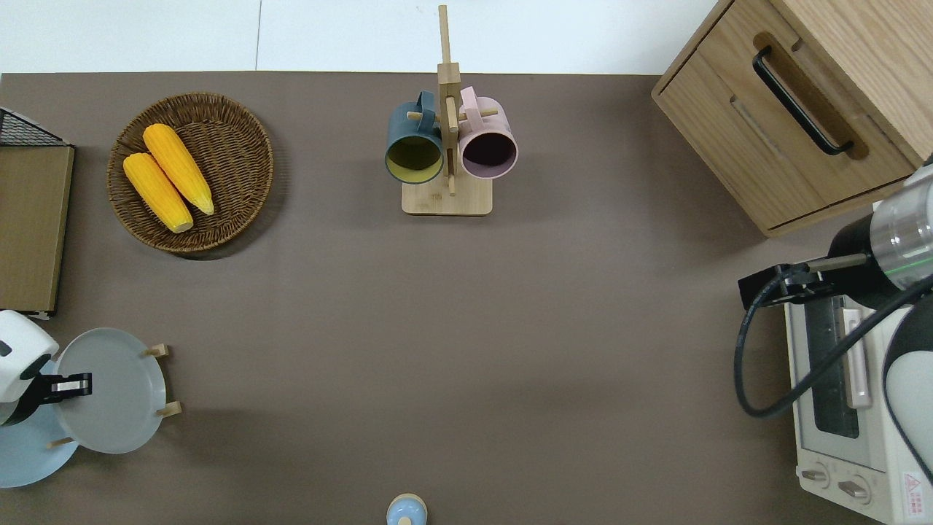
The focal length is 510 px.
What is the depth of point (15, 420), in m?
0.548
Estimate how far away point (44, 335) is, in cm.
52.5
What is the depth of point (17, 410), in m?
0.536
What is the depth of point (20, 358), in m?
0.506
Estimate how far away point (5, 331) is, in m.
0.511
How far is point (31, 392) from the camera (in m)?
0.551
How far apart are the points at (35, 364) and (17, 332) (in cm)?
3.6
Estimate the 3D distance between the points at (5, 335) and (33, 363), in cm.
3.9
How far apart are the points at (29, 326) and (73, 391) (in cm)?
13.4
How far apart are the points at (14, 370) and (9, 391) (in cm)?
2.1
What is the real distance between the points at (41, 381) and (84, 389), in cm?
4.6
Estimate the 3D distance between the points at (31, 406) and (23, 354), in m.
0.087
